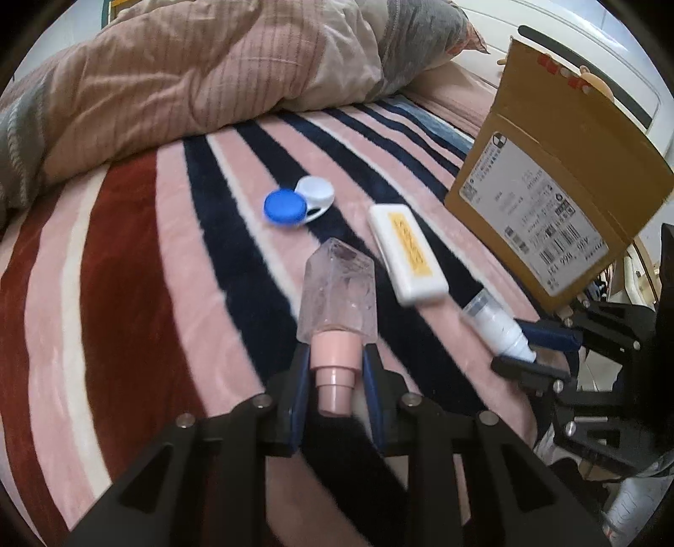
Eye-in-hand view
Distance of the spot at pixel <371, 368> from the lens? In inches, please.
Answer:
3.9 in
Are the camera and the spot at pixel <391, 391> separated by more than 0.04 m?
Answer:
Yes
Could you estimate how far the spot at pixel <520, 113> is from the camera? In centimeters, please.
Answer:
11.9 cm
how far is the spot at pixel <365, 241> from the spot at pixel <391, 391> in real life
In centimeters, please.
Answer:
12.0 cm
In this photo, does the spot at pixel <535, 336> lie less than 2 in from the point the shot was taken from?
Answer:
No
